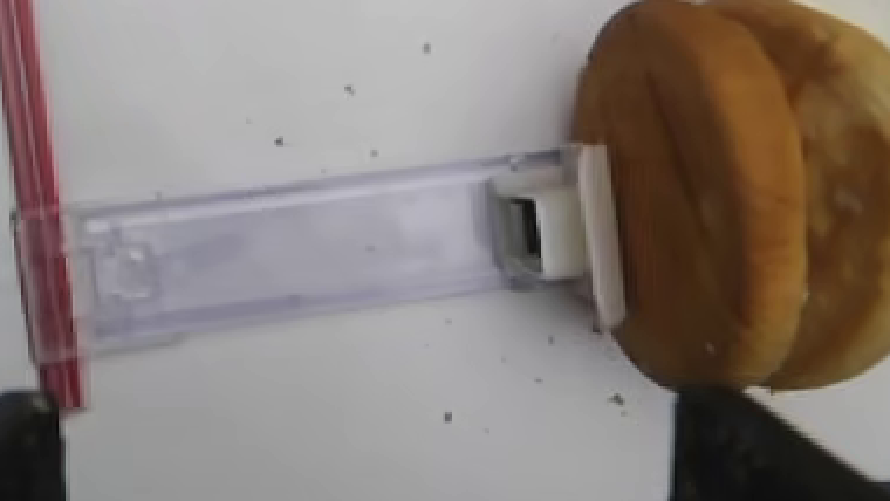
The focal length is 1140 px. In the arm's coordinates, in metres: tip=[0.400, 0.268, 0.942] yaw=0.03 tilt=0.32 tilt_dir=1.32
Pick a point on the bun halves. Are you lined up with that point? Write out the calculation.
Bun halves: pixel (767, 221)
Spot straight below the gripper: (296, 265)
Offset right in the picture ≈ 0.084 m
Offset up in the picture ≈ 0.019 m
Picture right, in the arm's axes = (cos(yaw), sin(yaw)) = (cos(0.03), sin(0.03)) = (1.000, 0.030)
Picture up, in the arm's axes = (-sin(yaw), cos(yaw)) = (-0.030, 1.000)
Move = offset right × picture right + offset up × picture up = 0.084 × (1.000, 0.030) + 0.019 × (-0.030, 1.000) = (0.083, 0.022) m
Target = tip + move = (0.400, 0.268) + (0.083, 0.022) = (0.483, 0.290) m
Distance to move = √(0.083² + 0.022²) = 0.086 m
Lined up (within 0.02 m)? 0.086 ≥ 0.02, so no
